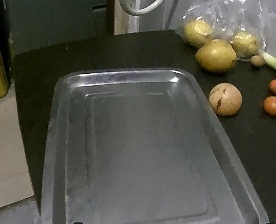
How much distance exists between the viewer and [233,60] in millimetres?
434

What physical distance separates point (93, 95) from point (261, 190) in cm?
25.4

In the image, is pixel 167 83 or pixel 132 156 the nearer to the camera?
pixel 132 156

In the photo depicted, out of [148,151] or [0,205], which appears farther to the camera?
[0,205]

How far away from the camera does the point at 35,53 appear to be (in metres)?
0.485

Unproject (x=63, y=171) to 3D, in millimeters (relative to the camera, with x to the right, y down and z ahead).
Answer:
(-78, 59, 265)

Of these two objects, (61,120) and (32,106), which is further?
(32,106)

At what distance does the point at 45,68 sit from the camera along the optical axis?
0.438m

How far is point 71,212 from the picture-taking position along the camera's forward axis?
22.9 cm

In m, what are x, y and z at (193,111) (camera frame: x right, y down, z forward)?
(0.076, -0.002, 0.362)

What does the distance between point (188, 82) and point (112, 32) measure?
59.4cm

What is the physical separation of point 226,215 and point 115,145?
0.471 ft

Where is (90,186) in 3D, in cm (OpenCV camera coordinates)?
(-4.7, 7.2, 25.6)

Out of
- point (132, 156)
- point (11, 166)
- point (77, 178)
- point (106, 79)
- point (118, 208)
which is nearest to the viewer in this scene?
point (118, 208)

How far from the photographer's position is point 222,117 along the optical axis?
0.357 metres

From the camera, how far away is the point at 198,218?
230 millimetres

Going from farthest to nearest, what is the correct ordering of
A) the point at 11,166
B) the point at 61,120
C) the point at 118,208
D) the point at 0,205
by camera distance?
the point at 11,166 > the point at 0,205 > the point at 61,120 > the point at 118,208

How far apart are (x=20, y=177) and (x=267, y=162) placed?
1.149 m

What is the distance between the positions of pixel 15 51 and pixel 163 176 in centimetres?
106.9

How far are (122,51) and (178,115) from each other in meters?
0.204

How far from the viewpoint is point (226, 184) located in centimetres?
26.3

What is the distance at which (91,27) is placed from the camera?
3.955 ft

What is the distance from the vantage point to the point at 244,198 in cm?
24.0
